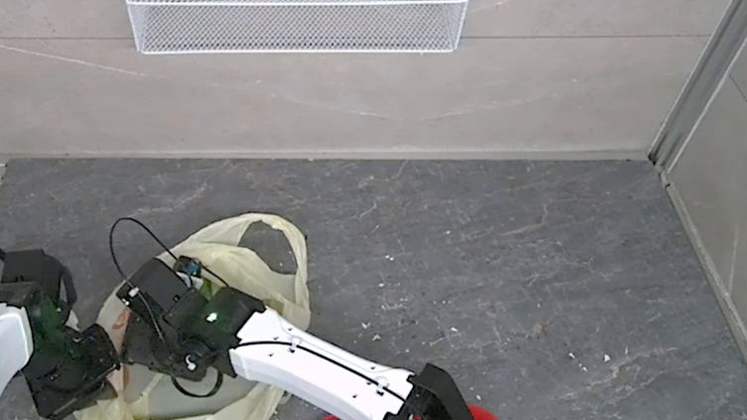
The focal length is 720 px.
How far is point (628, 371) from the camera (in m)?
0.99
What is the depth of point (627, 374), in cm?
98.2
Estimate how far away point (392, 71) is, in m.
1.15
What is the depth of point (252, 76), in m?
1.14
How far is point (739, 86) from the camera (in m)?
1.09
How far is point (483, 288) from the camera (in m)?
1.07
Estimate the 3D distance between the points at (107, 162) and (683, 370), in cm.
93.4
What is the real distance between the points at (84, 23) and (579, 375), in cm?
85.9
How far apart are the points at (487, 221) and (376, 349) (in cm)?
29.6
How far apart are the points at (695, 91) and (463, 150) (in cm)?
36.5
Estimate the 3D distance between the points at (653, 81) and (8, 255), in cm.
99.4
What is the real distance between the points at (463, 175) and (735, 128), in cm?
40.1
